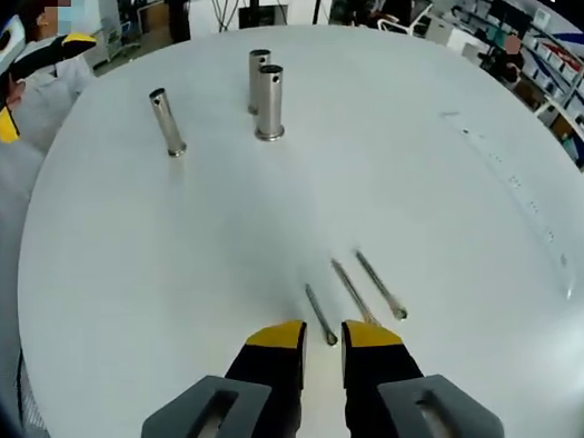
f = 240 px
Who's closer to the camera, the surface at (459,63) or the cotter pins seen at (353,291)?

the cotter pins seen at (353,291)

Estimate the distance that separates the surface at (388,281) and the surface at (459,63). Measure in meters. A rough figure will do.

0.73 m

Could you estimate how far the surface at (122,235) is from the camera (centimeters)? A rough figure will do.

15 cm

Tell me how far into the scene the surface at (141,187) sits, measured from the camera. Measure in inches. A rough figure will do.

7 in

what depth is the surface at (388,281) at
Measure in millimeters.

137 mm

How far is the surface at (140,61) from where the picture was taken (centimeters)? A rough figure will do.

33 cm

